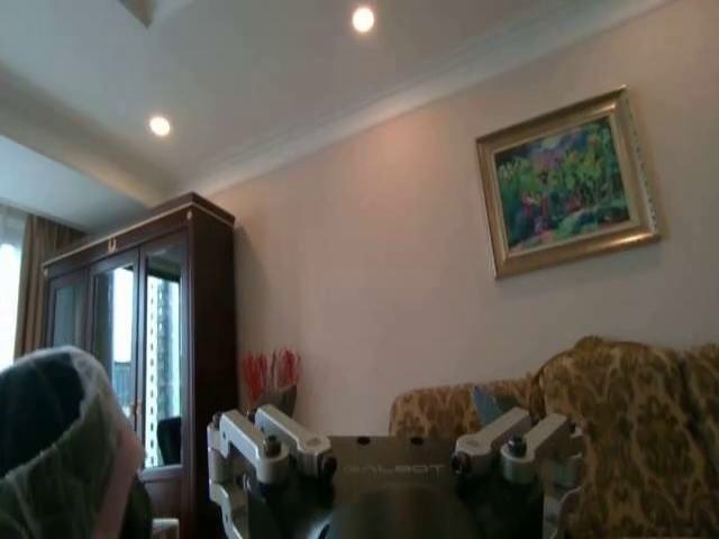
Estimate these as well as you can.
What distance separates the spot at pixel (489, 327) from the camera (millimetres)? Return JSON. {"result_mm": 2025}
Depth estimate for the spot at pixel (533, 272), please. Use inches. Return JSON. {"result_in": 78.8}
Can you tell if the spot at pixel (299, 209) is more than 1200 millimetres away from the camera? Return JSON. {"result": true}
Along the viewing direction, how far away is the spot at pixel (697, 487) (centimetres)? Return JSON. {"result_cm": 133.6}
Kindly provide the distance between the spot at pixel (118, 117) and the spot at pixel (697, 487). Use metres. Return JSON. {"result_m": 3.329}
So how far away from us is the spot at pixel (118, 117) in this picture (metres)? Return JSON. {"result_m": 2.392}
